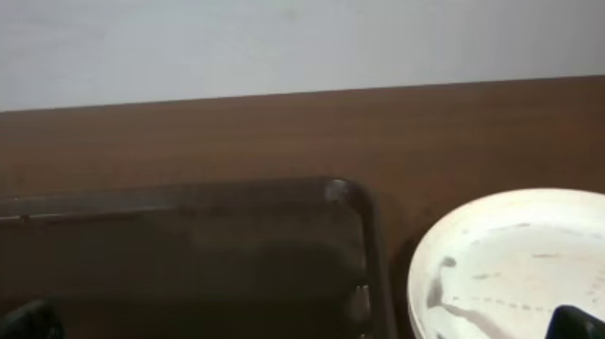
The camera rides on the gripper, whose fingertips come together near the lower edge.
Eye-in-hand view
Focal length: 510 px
### The gripper must shift which way to line up with the plate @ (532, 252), left or right?
Confirmed: right.

### so is the tray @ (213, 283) left of the tool tip or what
Yep.

### How far does the hand need to go straight ahead to be even with the plate? Roughly is fine.
20 centimeters more.

### how far ahead of the gripper tips is the tray along its axis
Roughly is fine.
21 centimeters or so.

